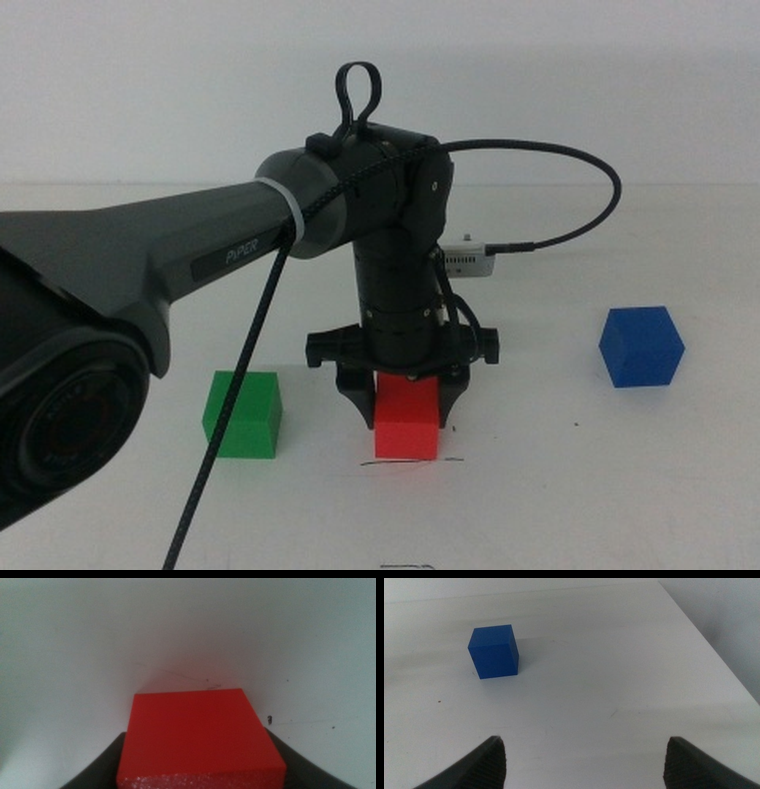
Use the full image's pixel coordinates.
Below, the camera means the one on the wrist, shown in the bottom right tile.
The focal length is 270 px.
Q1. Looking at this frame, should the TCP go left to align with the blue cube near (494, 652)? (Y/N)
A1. Y

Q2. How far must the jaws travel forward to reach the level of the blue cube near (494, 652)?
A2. 9.2 inches

